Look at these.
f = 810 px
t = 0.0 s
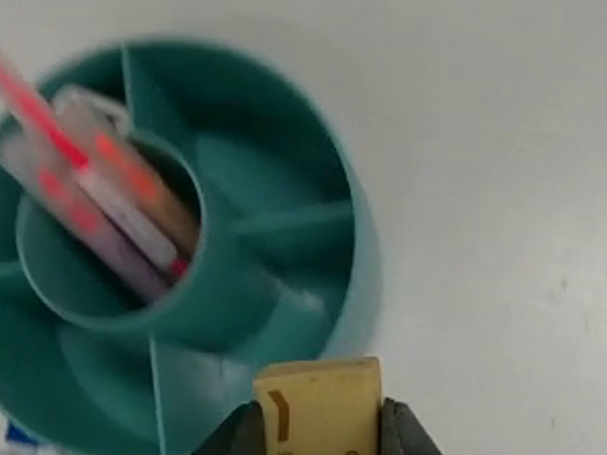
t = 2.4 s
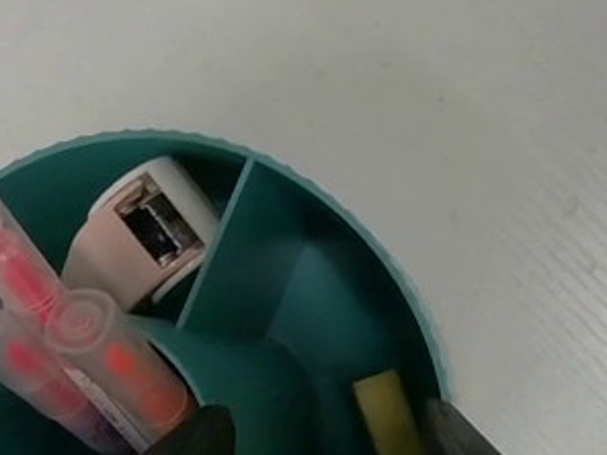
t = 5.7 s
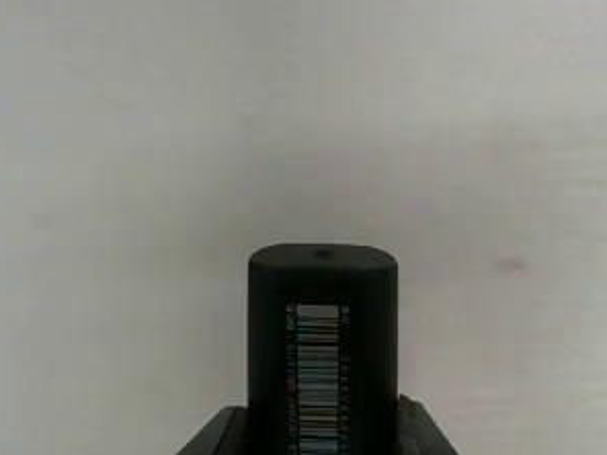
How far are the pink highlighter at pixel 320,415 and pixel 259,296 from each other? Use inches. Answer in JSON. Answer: {"result_in": 0.9}
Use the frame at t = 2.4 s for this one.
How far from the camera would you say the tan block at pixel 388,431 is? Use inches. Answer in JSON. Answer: {"result_in": 8.3}
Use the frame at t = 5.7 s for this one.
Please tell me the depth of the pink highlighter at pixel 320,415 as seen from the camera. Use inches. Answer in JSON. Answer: {"result_in": 5.2}
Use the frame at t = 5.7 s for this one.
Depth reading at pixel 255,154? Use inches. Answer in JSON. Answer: {"result_in": 7.7}
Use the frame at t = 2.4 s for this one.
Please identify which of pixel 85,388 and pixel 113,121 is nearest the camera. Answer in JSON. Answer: {"result": "pixel 85,388"}
